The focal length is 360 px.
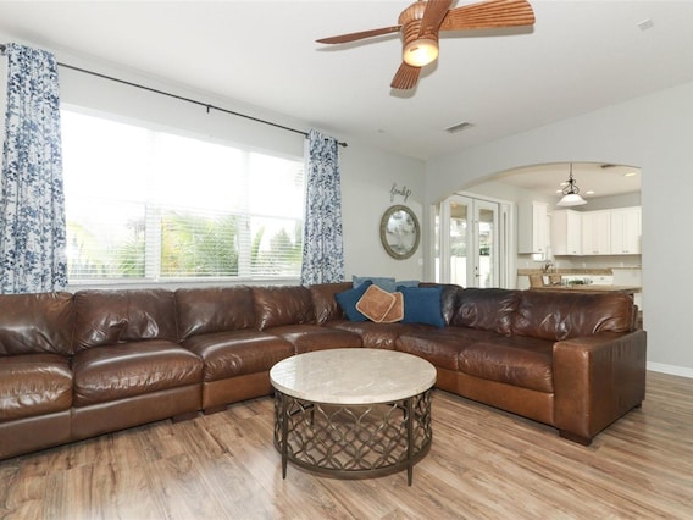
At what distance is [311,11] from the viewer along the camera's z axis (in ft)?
8.47

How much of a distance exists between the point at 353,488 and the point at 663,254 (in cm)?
403

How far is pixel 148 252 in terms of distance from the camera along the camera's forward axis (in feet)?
11.9

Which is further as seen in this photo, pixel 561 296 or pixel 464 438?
pixel 561 296

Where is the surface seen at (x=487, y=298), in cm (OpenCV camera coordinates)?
(142, 39, 355)

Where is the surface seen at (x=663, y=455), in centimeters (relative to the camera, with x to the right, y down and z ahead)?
(185, 114, 201)

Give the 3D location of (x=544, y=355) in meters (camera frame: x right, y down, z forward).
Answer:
(1.39, 0.67, 2.45)

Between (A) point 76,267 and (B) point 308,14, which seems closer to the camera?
(B) point 308,14

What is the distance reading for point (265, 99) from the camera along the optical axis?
4026 mm

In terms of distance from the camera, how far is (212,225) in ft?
13.2

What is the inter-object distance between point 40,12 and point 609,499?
4682 mm

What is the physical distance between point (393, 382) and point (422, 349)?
1.37 meters

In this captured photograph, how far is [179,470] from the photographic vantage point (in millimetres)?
1965

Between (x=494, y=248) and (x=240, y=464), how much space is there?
259 inches

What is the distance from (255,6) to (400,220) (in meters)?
3.74

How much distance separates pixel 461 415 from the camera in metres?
2.63

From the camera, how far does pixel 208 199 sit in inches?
157

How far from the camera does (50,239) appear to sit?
9.90 ft

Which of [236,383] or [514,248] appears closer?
[236,383]

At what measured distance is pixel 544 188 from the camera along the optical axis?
7771 millimetres

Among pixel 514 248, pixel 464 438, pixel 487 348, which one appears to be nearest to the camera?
pixel 464 438

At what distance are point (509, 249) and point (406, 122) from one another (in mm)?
4246

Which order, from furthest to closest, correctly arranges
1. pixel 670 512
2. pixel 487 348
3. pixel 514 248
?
pixel 514 248 > pixel 487 348 > pixel 670 512
